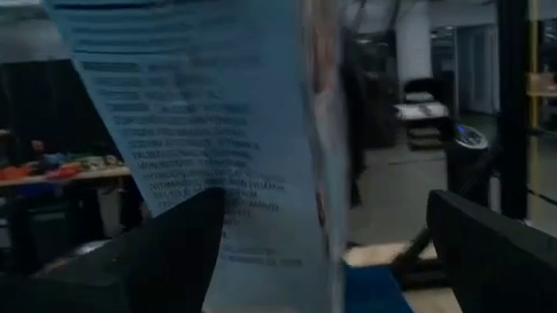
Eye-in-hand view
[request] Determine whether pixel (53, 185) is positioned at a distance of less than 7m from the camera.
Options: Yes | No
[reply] Yes
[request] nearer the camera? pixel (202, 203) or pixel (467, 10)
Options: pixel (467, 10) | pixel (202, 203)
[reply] pixel (202, 203)
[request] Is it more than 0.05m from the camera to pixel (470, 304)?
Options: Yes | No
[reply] Yes
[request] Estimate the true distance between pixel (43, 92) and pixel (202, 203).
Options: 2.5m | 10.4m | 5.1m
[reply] 5.1m
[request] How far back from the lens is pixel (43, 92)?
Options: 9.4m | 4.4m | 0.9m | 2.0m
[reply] 4.4m
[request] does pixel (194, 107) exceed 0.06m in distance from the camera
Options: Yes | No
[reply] Yes
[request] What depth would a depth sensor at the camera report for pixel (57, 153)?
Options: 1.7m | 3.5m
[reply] 3.5m
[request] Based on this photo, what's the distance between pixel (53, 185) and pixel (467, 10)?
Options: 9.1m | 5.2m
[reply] 5.2m
